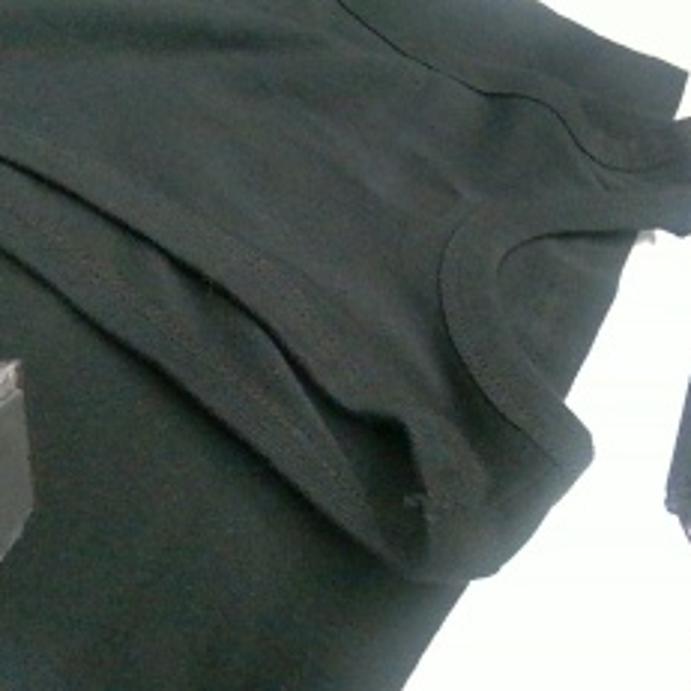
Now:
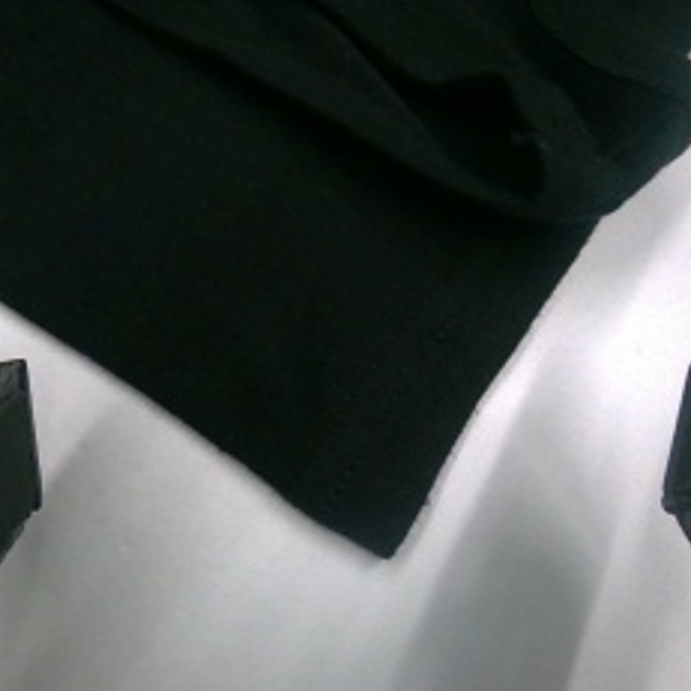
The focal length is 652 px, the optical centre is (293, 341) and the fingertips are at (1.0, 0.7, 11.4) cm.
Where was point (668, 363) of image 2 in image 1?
out of view
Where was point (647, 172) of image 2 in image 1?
[522, 537]
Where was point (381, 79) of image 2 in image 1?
[301, 397]
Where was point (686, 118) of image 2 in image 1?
[559, 480]
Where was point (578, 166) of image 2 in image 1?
[459, 530]
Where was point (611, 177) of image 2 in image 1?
[489, 543]
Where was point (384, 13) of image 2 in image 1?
[311, 325]
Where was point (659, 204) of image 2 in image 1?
[536, 552]
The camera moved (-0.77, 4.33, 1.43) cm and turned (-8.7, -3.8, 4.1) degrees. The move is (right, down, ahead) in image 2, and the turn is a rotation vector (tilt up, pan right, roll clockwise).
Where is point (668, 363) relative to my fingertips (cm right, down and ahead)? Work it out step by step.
Same point in image 1: out of view, so can't triangulate
Depth by eye: about 12.7 cm
Right of the camera = (x - centre x) * depth / focal length = (668 - 293) * 12.7 / 652 = 7.3 cm
Down from the camera = (y - centre y) * depth / focal length = (363 - 341) * 12.7 / 652 = 0.4 cm
From the fingertips = (right, down, depth) - fingertips = (7.3, 0.4, 12.7) - (1.0, 0.7, 11.4) = (6.3, -0.3, 1.3) cm
Between the fingers? no
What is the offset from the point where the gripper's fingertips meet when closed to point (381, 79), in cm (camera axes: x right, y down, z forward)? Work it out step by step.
Same point in image 1: (301, 397)
Lens distortion: small
With the camera's turn undone = (301, 397) rotated by (8.7, 3.8, -4.1) degrees = (345, 296)
Shift in y = 296 - 79 = 217 px
Pixels from centre = 296 - 341 = -45 px
Depth = (focal length * move down - pixels from centre * move ahead) / shift = (652 * 4.33 - (-45) * 1.43) / 217 = (2823.16 - (-64.35)) / 217 = 2887.51 / 217 = 13.3 cm
Right of the camera = (x - centre x) * depth / focal length = (381 - 293) * 13.3 / 652 = 1.8 cm
Down from the camera = (y - centre y) * depth / focal length = (79 - 341) * 13.3 / 652 = -5.3 cm
From the fingertips = (right, down, depth) - fingertips = (1.8, -5.3, 13.3) - (1.0, 0.7, 11.4) = (0.8, -6.0, 1.9) cm
Between the fingers? no
